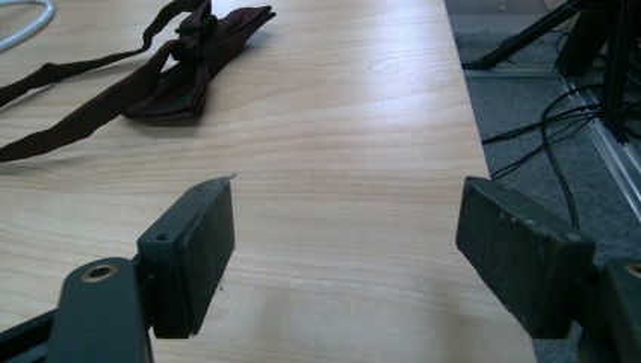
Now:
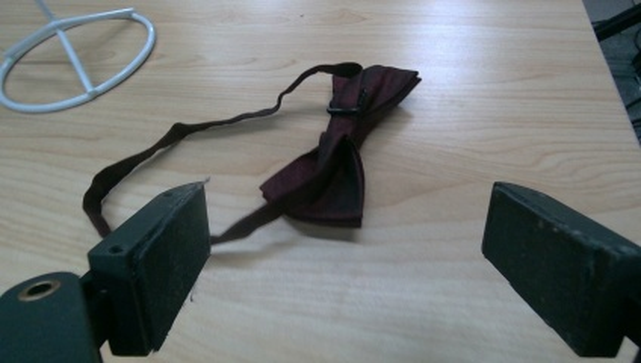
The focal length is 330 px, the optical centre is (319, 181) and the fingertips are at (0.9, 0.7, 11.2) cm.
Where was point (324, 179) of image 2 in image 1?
[169, 84]
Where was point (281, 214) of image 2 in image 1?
[119, 114]
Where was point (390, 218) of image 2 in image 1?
[232, 117]
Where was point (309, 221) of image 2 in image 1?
[146, 120]
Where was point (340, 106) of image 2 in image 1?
[185, 26]
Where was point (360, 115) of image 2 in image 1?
[208, 36]
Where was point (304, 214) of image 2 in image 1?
[142, 112]
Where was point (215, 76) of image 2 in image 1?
[104, 37]
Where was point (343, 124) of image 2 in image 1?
[186, 39]
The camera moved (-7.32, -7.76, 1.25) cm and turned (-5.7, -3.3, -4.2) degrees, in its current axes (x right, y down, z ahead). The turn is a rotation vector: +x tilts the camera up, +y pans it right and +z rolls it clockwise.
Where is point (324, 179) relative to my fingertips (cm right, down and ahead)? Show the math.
Match in image 1: (169, 84)
Lens distortion: small
With the camera's turn undone = (169, 84) rotated by (5.7, 3.3, 4.2) degrees = (195, 40)
Parallax in y = 40 - 179 = -139 px
Pixels from centre = 40 - 181 = -141 px
Depth = (focal length × move down - pixels from centre × move ahead) / parallax = (330 × (-7.76) - (-141) × 1.25) / (-139) = (-2560.8 - (-176.25)) / (-139) = -2384.55 / (-139) = 17.2 cm
Right of the camera = (x - centre x) × depth / focal length = (324 - 319) × 17.2 / 330 = 0.3 cm
Down from the camera = (y - centre y) × depth / focal length = (179 - 181) × 17.2 / 330 = -0.1 cm
Offset = (right, down, depth) - fingertips = (0.3, -0.1, 17.2) - (0.9, 0.7, 11.2) = (-0.6, -0.8, 6.0) cm
Between the fingers? no
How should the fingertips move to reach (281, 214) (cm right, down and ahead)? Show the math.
Match in image 1: (119, 114)
Lens distortion: small
With the camera's turn undone = (119, 114) rotated by (5.7, 3.3, 4.2) degrees = (146, 68)
Parallax in y = 68 - 214 = -146 px
Pixels from centre = 68 - 181 = -113 px
Depth = (focal length × move down - pixels from centre × move ahead) / parallax = (330 × (-7.76) - (-113) × 1.25) / (-146) = (-2560.8 - (-141.25)) / (-146) = -2419.55 / (-146) = 16.6 cm
Right of the camera = (x - centre x) × depth / focal length = (281 - 319) × 16.6 / 330 = -1.9 cm
Down from the camera = (y - centre y) × depth / focal length = (214 - 181) × 16.6 / 330 = 1.7 cm
Offset = (right, down, depth) - fingertips = (-1.9, 1.7, 16.6) - (0.9, 0.7, 11.2) = (-2.8, 1.0, 5.4) cm
Between the fingers? no
